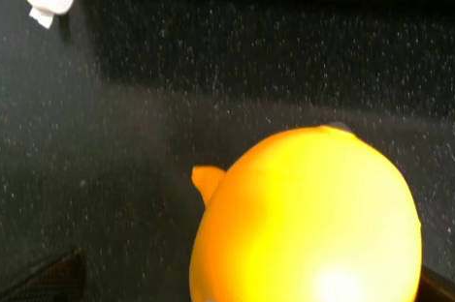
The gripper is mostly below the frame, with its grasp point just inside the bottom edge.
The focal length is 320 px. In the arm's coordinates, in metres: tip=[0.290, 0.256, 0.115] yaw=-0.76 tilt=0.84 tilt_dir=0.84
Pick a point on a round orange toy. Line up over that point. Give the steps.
Round orange toy: at (306, 241)
Where the gripper would land: (220, 291)
Offset right in the picture: about 0.021 m
Offset up in the picture: about 0.011 m
Picture right, in the arm's axes = (cos(yaw), sin(yaw)) = (cos(-0.76), sin(-0.76)) = (0.725, -0.689)
Picture up, in the arm's axes = (-sin(yaw), cos(yaw)) = (0.689, 0.725)
Move = offset right * picture right + offset up * picture up = 0.021 * (0.725, -0.689) + 0.011 * (0.689, 0.725) = (0.023, -0.006) m
New position = tip + move = (0.290, 0.256) + (0.023, -0.006) = (0.313, 0.250) m
Length of the move = sqrt(0.023^2 + (-0.006)^2) = 0.024 m
Lined up before the move (within 0.02 m)? 0.024 >= 0.02, so no
